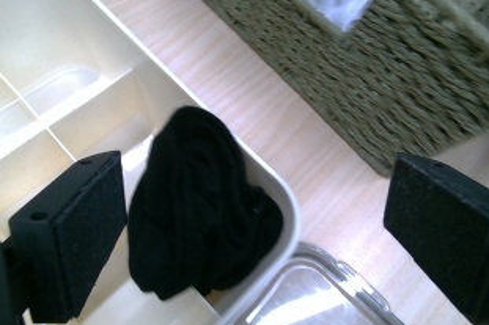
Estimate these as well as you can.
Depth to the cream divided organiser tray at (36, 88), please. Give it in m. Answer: From the viewpoint of this photo, the cream divided organiser tray at (36, 88) is 0.234 meters away.
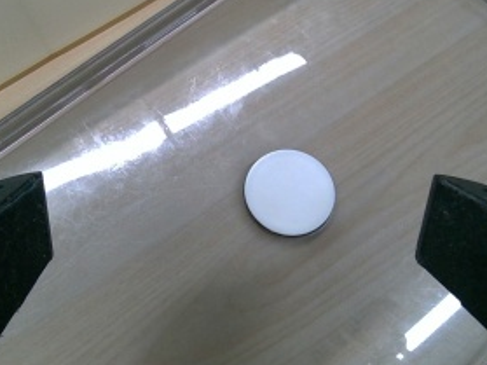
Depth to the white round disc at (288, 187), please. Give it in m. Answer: From the viewpoint of this photo, the white round disc at (288, 187) is 0.150 meters away.
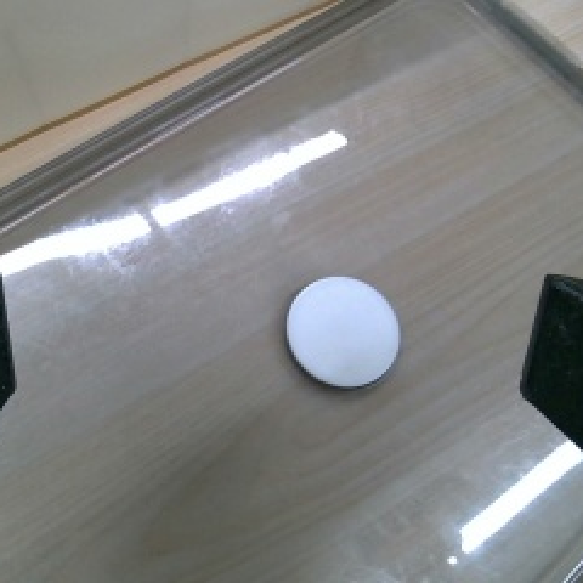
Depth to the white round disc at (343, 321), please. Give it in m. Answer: From the viewpoint of this photo, the white round disc at (343, 321) is 0.164 meters away.
